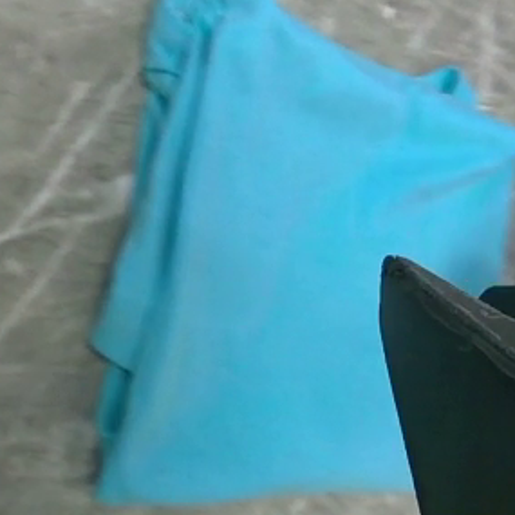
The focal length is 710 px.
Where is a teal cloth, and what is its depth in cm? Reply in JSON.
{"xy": [299, 161], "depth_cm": 32.5}
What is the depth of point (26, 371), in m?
0.27
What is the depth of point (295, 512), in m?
0.34
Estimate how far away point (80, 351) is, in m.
0.28
